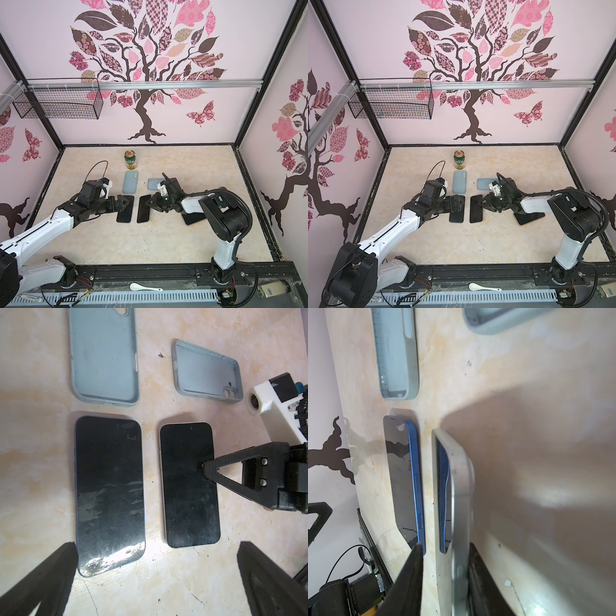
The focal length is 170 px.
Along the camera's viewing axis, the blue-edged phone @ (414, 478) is 15.7cm out.
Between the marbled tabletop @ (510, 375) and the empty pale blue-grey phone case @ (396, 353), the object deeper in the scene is the empty pale blue-grey phone case.
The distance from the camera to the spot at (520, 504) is 9.0cm.
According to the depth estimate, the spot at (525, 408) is 7.7cm from the camera.
